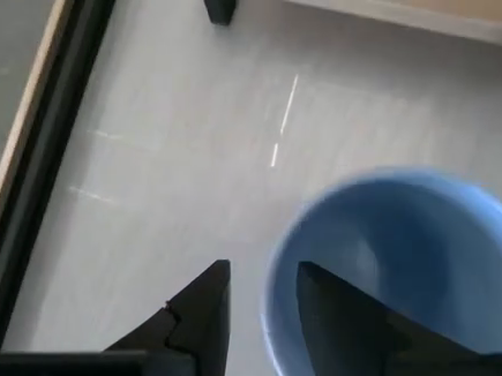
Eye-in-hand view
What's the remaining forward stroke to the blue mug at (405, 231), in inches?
1.9 inches.

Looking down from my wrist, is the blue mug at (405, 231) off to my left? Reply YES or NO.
NO.

